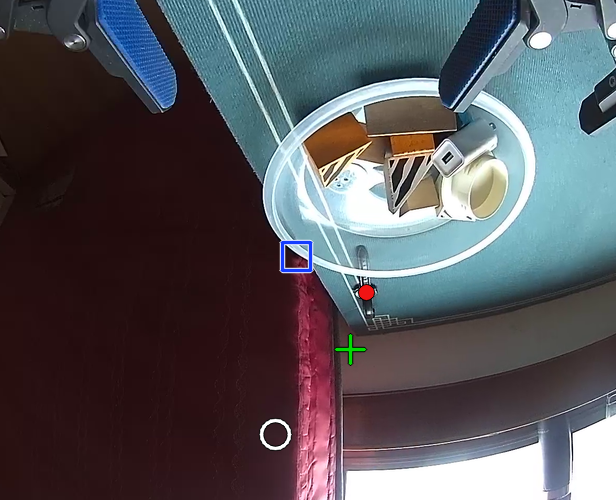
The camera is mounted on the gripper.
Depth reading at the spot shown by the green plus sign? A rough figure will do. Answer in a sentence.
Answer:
That's 61 cm.
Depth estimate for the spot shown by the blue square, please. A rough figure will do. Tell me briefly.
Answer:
43 cm from the camera.
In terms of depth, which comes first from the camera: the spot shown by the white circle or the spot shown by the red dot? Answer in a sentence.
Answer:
The spot shown by the white circle is nearer the lens.
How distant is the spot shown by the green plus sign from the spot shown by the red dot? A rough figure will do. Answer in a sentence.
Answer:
My estimate is 22 cm.
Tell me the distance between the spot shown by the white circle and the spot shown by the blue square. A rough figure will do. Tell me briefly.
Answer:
Roughly 23 cm in a straight line.
